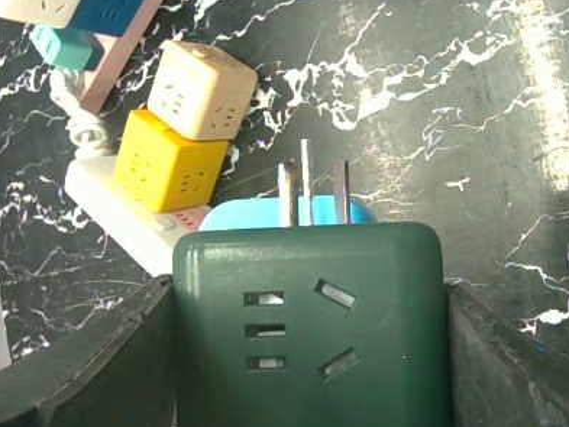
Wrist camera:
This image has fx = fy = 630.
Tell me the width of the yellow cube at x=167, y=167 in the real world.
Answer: 77mm.
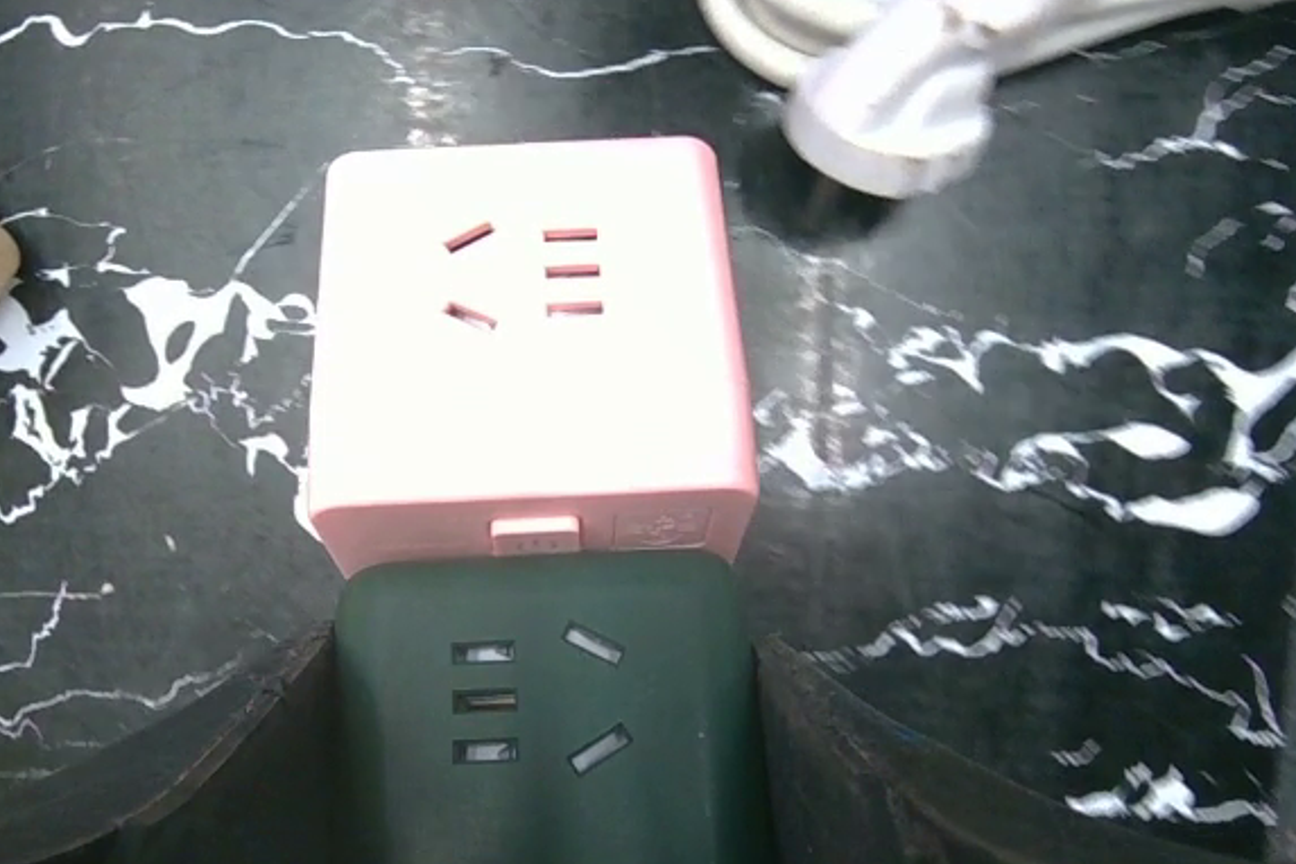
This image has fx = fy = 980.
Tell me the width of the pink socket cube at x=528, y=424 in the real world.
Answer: 57mm.
